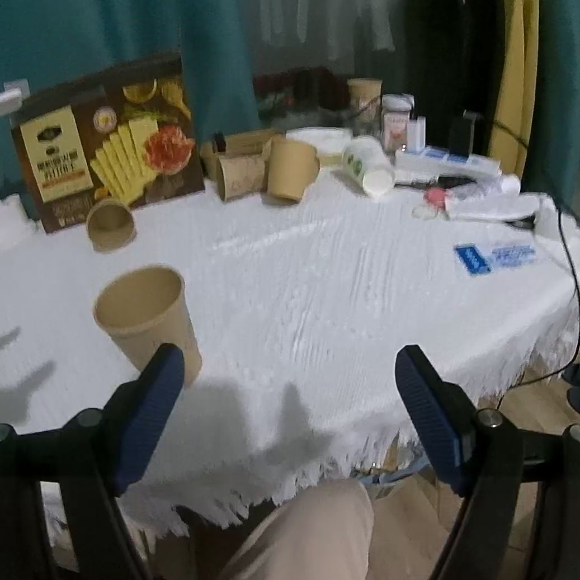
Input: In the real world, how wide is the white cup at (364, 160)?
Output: 6.5 centimeters
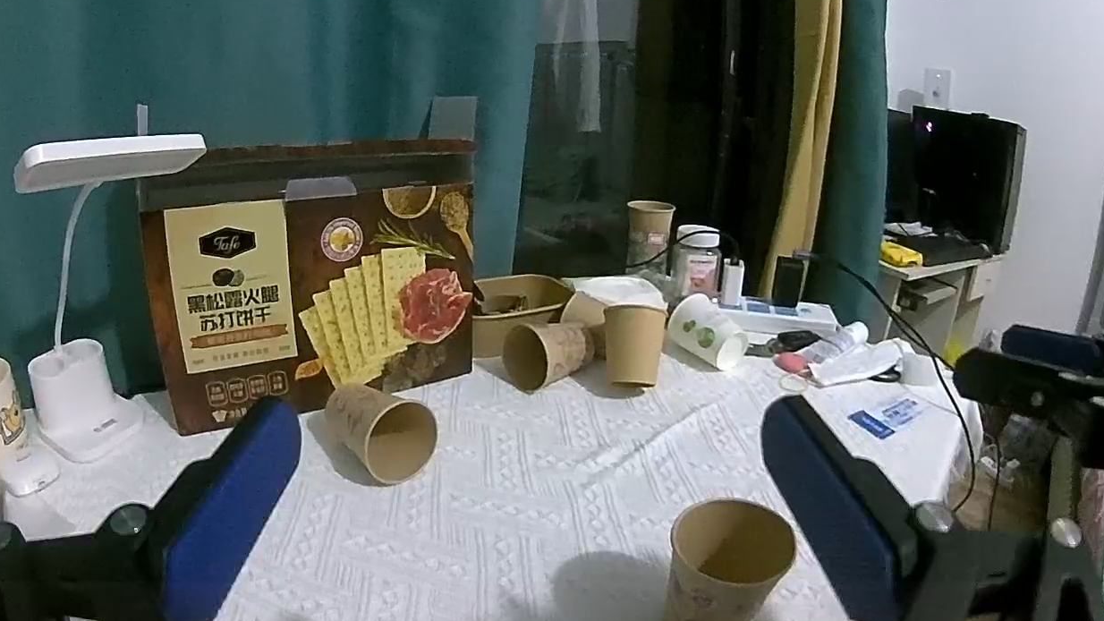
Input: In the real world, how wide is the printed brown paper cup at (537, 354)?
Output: 6.2 centimeters
